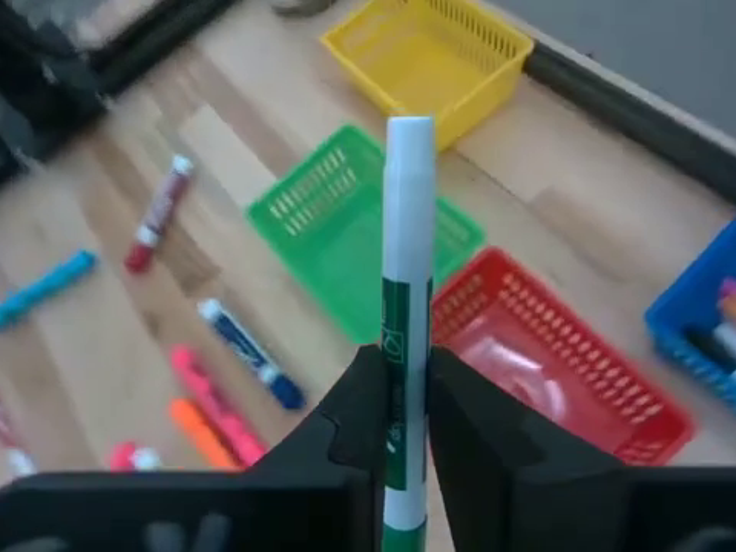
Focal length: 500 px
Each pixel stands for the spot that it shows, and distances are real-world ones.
The point at (82, 296) and the point at (206, 45) sit about 316 millimeters from each other.
From the lens, the point at (247, 453) is about 351 millimeters away.
Along the camera's viewing axis, the point at (335, 302) is 398 millimeters out.
Looking through the camera, the point at (388, 178) is about 93 millimeters away.
